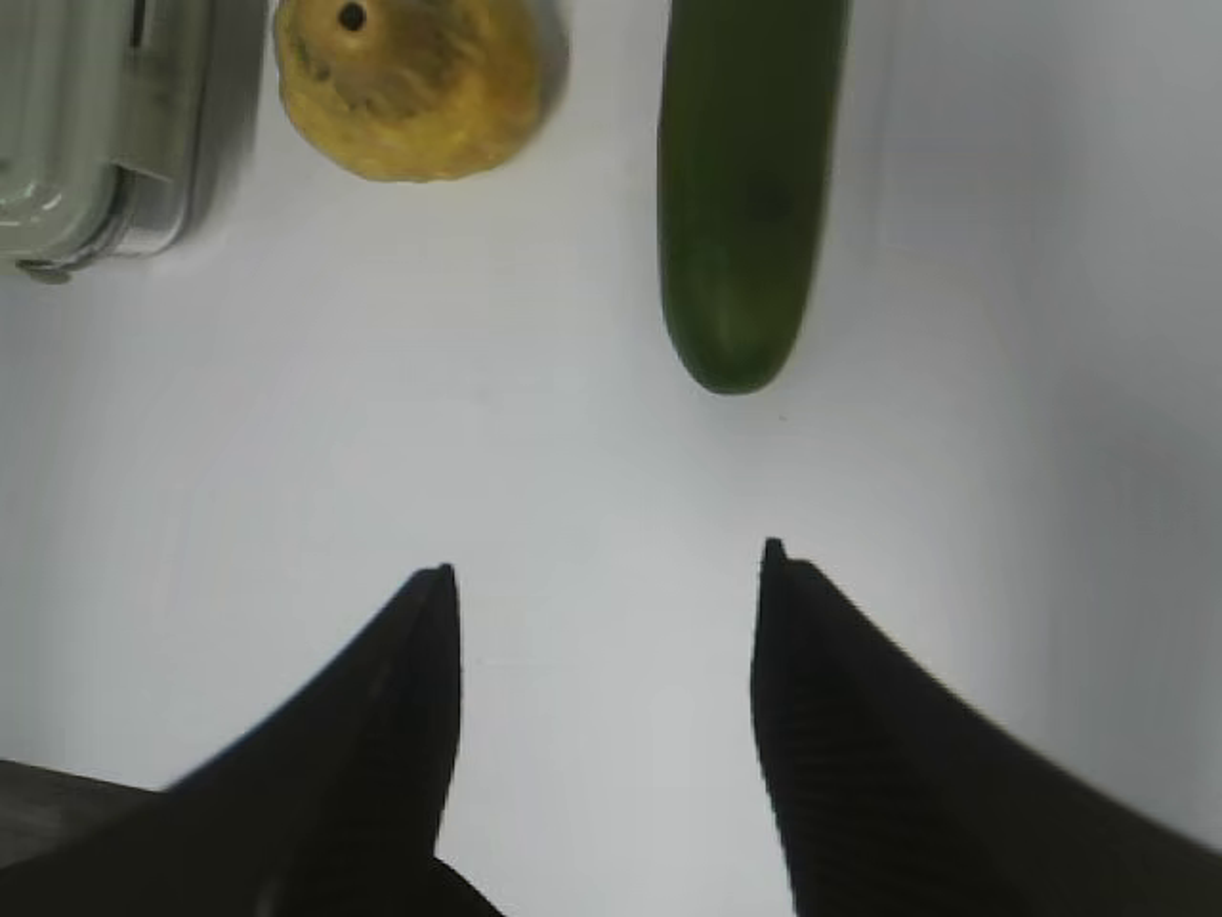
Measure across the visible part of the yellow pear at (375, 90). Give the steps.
True size ≈ 7.1 cm
Edges: (281, 90), (541, 90)
Size in pixels = 541 - 281 = 260 px
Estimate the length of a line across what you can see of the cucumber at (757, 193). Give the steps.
True size ≈ 4.4 cm
Edges: (659, 182), (824, 201)
Size in pixels = sqrt((824 - 659)^2 + (201 - 182)^2) = 166 px
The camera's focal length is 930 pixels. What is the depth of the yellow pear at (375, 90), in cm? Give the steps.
Depth = focal length * true size / size in pixels = 930 * 7.1 / 260 = 25.4 cm
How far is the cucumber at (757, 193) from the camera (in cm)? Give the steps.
Depth = focal length * true size / size in pixels = 930 * 4.4 / 166 = 24.7 cm
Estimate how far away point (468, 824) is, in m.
0.292
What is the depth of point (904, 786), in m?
0.072
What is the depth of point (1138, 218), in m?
0.251
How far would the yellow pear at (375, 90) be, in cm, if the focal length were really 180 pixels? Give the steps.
Depth = focal length * true size / size in pixels = 180 * 7.1 / 260 = 4.9 cm
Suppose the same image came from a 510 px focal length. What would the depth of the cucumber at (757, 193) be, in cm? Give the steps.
Depth = focal length * true size / size in pixels = 510 * 4.4 / 166 = 13.5 cm
